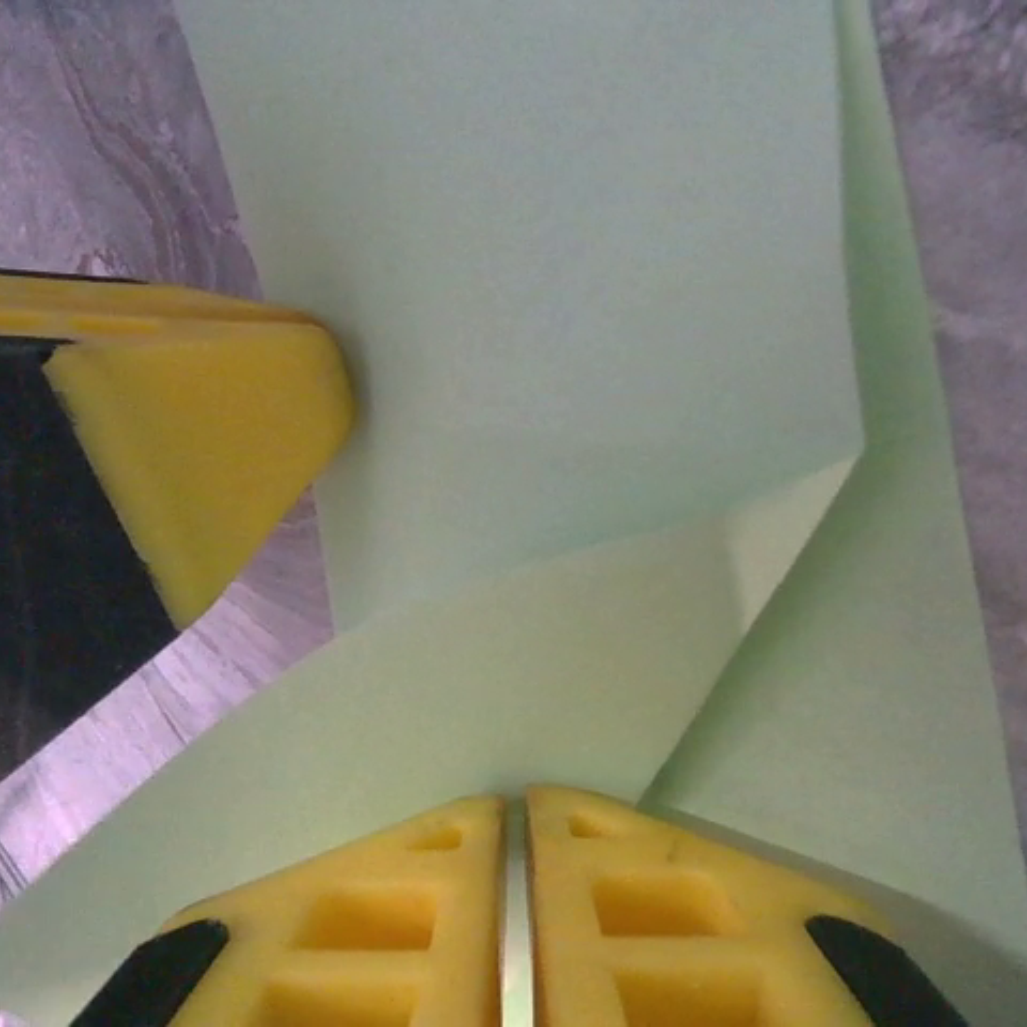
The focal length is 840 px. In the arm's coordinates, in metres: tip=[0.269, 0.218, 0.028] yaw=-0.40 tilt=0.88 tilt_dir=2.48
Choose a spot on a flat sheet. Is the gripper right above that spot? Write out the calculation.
Flat sheet: at (548, 236)
Spot straight below the gripper: (598, 787)
Gap right in the picture ~ -0.007 m
Gap up in the picture ~ 0.065 m
Picture right, in the arm's axes = (cos(yaw), sin(yaw)) = (cos(-0.40), sin(-0.40)) = (0.921, -0.389)
Picture up, in the arm's axes = (-sin(yaw), cos(yaw)) = (0.389, 0.921)
Move = gap right * picture right + gap up * picture up = -0.007 * (0.921, -0.389) + 0.065 * (0.389, 0.921) = (0.019, 0.063) m
New position = tip + move = (0.269, 0.218) + (0.019, 0.063) = (0.288, 0.281) m
Length of the move = sqrt(0.019**2 + 0.063**2) = 0.066 m
Lined up (within 0.02 m)? 0.066 >= 0.02, so no
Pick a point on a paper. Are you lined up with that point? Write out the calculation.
Paper: at (529, 664)
Spot straight below the gripper: (598, 787)
Gap right in the picture ~ -0.005 m
Gap up in the picture ~ 0.016 m
Picture right, in the arm's axes = (cos(yaw), sin(yaw)) = (cos(-0.40), sin(-0.40)) = (0.921, -0.389)
Picture up, in the arm's axes = (-sin(yaw), cos(yaw)) = (0.389, 0.921)
Move = gap right * picture right + gap up * picture up = -0.005 * (0.921, -0.389) + 0.016 * (0.389, 0.921) = (0.002, 0.017) m
New position = tip + move = (0.269, 0.218) + (0.002, 0.017) = (0.271, 0.235) m
Length of the move = sqrt(0.002**2 + 0.017**2) = 0.017 m
Lined up (within 0.02 m)? 0.017 < 0.02, so yes
